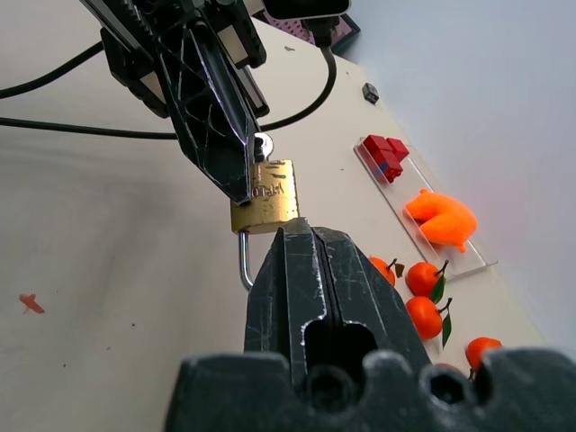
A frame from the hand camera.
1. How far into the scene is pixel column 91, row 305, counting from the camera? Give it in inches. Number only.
9
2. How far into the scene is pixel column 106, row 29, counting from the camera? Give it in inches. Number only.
6
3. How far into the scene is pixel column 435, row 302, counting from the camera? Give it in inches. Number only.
16
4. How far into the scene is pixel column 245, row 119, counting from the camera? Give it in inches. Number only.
5
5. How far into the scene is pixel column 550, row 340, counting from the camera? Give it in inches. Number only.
20
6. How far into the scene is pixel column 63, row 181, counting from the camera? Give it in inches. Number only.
10
